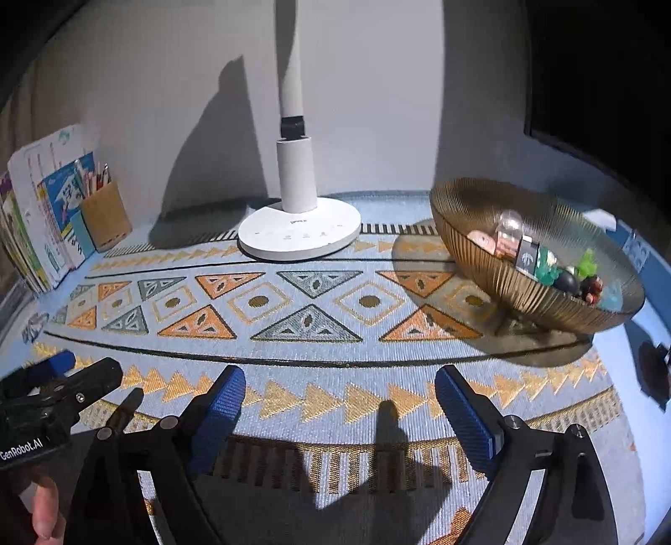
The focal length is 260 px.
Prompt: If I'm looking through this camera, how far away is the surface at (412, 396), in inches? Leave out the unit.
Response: 6.0

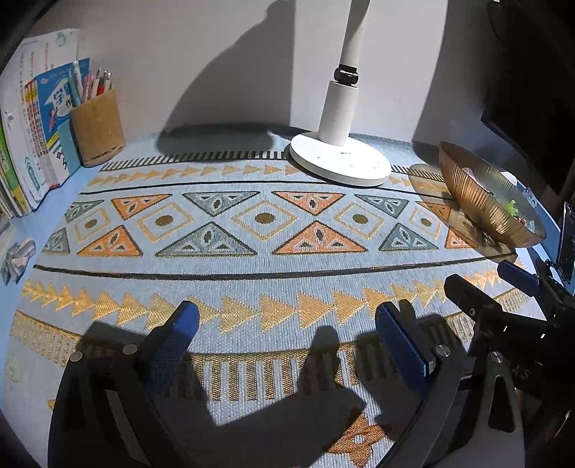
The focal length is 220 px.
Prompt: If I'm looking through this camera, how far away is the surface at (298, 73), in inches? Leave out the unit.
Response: 11.4

